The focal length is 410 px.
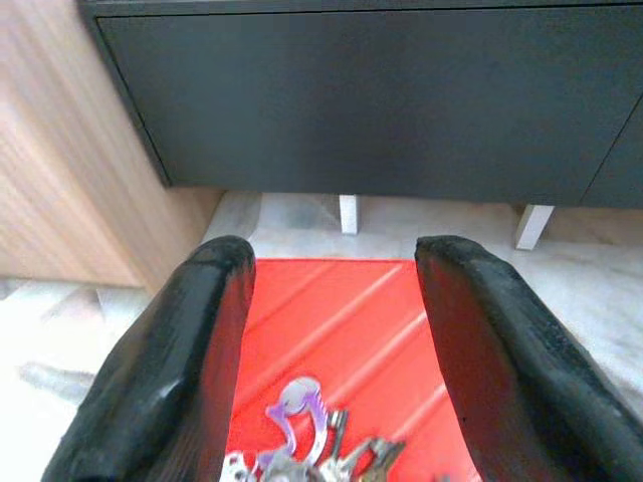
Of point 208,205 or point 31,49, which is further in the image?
point 208,205

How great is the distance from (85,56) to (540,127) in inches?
26.82

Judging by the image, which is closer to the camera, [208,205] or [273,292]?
[273,292]

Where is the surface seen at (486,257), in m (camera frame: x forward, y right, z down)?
(0.077, 0.032, 0.004)

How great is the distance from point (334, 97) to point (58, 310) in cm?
77.3

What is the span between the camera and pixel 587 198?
68.3 centimetres

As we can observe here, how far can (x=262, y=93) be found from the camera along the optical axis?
2.046 ft

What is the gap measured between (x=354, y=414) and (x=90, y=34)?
24.75 inches

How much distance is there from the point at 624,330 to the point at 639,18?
0.567m

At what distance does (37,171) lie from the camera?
58.6cm

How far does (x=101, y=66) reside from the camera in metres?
0.631

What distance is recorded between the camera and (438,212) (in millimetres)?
995

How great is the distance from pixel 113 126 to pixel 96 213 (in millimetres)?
148

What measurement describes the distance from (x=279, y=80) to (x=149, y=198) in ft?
1.171

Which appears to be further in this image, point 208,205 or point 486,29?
point 208,205

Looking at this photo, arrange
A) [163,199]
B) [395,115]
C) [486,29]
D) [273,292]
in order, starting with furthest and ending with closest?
[163,199]
[395,115]
[486,29]
[273,292]

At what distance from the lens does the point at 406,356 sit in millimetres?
315

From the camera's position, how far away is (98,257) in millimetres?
754

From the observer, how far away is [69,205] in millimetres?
639

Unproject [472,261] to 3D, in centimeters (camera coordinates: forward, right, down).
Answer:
(7.6, 2.9, 0.5)

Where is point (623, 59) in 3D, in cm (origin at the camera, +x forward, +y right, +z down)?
(50.6, 38.0, -22.0)

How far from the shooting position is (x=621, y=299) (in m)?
0.810

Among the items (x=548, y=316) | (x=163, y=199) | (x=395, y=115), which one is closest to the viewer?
(x=548, y=316)
